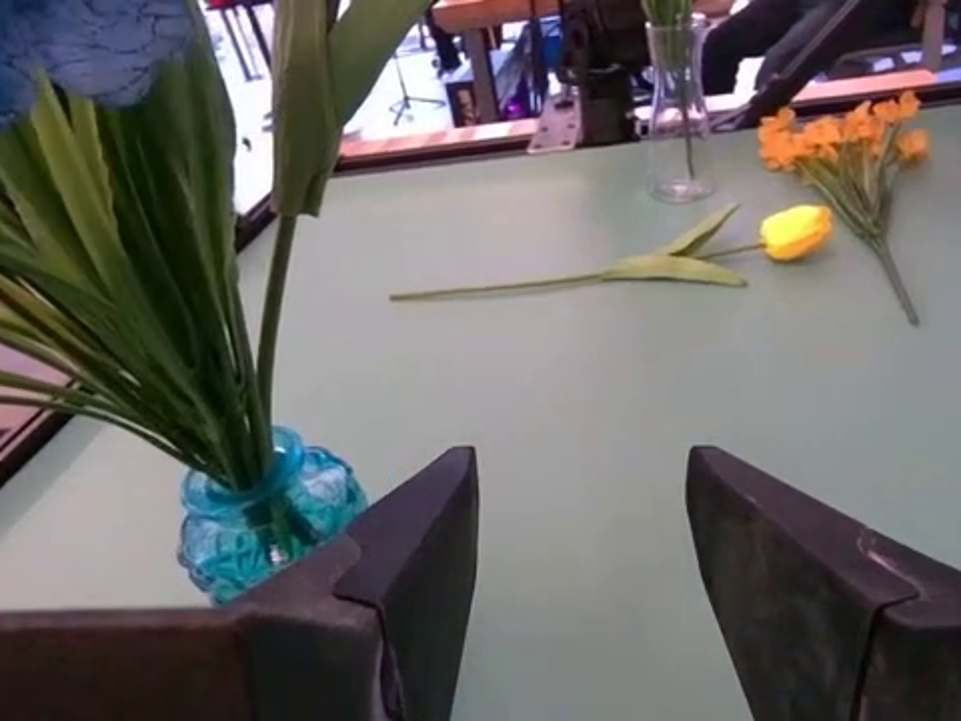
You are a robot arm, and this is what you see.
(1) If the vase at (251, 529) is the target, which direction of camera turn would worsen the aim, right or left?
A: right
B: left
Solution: A: right
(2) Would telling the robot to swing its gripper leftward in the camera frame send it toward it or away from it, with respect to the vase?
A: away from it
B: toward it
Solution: B: toward it
